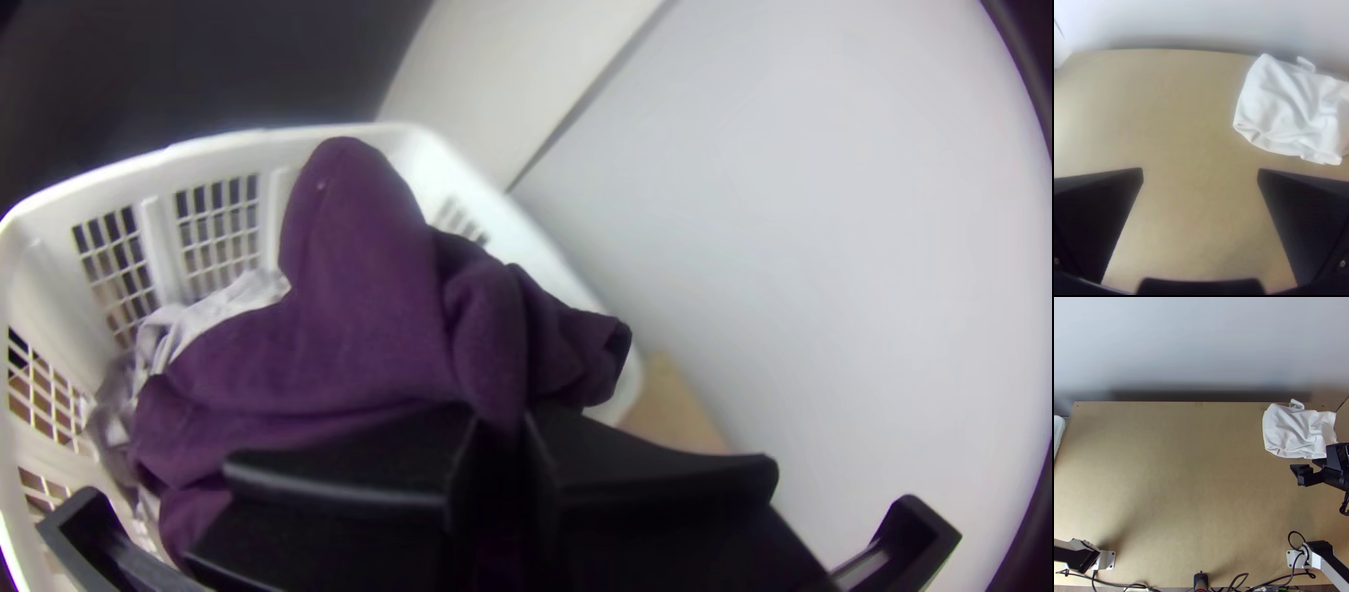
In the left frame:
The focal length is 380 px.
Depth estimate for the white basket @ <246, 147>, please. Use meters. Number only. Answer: 0.289
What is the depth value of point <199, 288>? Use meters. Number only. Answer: 0.346
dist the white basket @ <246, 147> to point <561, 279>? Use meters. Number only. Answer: 0.356
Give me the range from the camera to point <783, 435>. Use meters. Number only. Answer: 0.527
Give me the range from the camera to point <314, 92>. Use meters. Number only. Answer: 0.856
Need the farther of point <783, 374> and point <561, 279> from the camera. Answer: point <783, 374>
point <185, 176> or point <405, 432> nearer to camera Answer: point <405, 432>
